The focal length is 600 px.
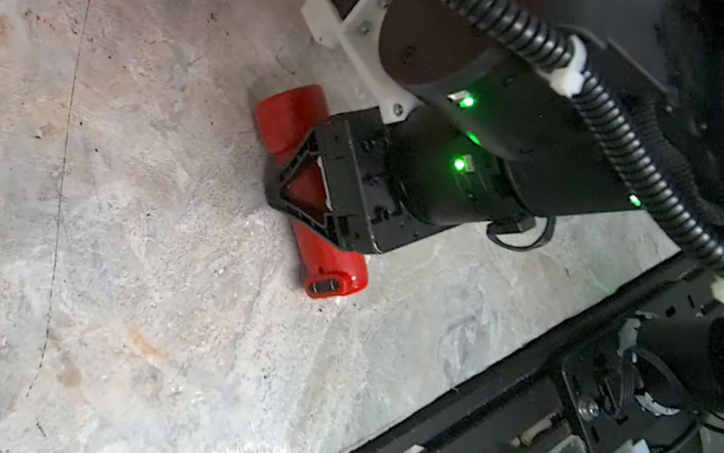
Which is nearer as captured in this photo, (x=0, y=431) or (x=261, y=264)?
(x=0, y=431)

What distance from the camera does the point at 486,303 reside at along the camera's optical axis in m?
0.502

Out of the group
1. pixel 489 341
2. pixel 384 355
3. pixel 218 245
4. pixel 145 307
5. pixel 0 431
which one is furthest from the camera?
pixel 489 341

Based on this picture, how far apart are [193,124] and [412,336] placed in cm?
20.1

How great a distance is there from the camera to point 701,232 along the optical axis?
220 millimetres

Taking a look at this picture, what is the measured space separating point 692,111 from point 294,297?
23.7 cm

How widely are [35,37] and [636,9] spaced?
27.9 cm

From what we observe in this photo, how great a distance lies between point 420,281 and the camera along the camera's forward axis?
0.463 metres

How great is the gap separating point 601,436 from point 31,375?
41.1 cm

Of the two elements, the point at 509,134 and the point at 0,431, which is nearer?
the point at 509,134

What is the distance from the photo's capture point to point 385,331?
1.427 feet

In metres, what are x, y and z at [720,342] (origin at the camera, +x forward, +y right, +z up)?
(0.536, 0.236, -0.068)

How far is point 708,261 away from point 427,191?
113 millimetres

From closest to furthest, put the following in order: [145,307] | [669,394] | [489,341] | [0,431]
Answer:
[0,431] < [145,307] < [489,341] < [669,394]

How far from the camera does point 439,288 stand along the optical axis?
0.473 meters

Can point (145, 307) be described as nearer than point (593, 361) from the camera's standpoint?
Yes

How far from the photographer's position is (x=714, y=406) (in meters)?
0.535

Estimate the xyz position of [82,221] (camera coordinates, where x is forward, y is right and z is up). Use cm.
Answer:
(30.7, -15.0, 0.0)

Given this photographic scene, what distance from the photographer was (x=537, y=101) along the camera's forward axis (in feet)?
0.674

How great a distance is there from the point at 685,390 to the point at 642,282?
0.348ft

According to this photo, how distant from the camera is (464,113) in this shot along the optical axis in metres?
0.213

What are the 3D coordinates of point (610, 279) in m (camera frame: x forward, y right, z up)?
(0.601, 0.193, -0.035)

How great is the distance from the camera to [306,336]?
39.4 cm
